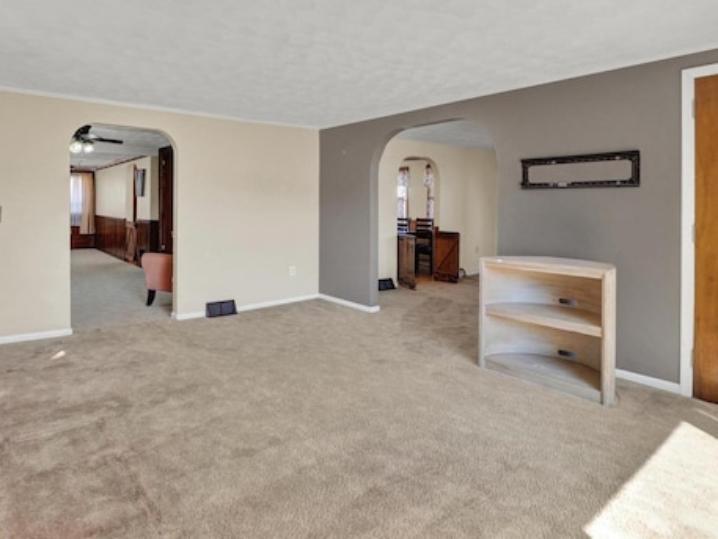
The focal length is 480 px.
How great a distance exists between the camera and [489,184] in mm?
8801

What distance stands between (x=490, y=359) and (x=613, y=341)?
0.86 metres

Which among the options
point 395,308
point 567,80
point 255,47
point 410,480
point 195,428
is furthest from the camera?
point 395,308

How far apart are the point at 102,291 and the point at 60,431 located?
182 inches

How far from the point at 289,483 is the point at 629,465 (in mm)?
1554

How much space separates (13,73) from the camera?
3497mm

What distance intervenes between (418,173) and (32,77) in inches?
268

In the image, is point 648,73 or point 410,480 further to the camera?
point 648,73

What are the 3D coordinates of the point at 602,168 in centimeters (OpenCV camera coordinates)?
(170, -71, 357)

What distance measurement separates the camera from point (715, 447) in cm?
257

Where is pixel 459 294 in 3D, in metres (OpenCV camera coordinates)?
(1.36, 0.34, 6.79)

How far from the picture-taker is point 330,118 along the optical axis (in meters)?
5.46

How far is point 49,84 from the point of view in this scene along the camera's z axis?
3.82m

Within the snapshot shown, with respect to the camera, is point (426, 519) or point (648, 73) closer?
point (426, 519)

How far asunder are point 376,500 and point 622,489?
105 centimetres

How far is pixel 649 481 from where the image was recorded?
2205 mm

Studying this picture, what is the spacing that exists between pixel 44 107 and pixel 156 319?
2271 mm

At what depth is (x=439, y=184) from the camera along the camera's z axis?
8125 mm

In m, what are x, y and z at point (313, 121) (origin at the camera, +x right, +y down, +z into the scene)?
(-0.55, -1.73, 5.65)

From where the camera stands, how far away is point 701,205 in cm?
318

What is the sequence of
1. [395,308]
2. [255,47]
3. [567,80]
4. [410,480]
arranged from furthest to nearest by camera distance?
1. [395,308]
2. [567,80]
3. [255,47]
4. [410,480]

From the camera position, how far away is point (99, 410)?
2.72 m

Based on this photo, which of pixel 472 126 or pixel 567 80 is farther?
pixel 472 126
